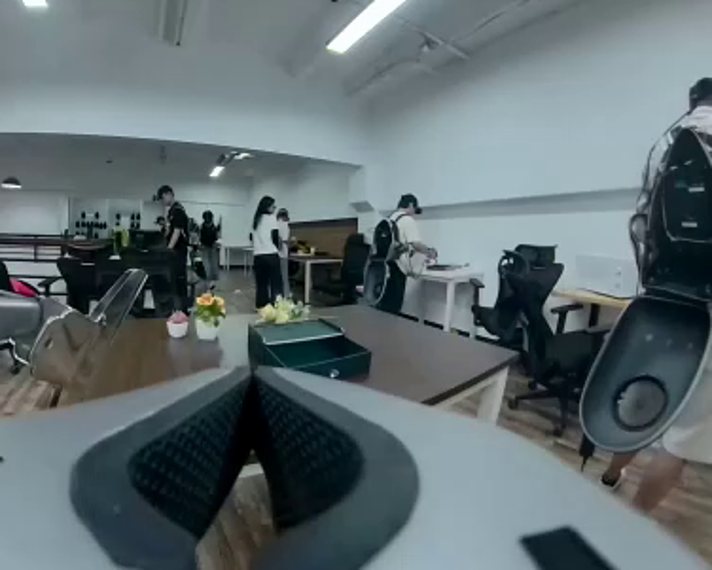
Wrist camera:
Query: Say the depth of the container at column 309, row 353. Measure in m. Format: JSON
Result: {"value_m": 0.78}
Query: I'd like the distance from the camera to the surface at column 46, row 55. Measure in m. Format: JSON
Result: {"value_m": 1.14}
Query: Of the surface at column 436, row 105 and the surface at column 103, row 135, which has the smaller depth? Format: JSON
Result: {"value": "surface at column 103, row 135"}
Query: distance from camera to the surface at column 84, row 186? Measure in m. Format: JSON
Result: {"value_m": 2.84}
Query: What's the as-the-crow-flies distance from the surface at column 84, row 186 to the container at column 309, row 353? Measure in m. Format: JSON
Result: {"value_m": 4.70}
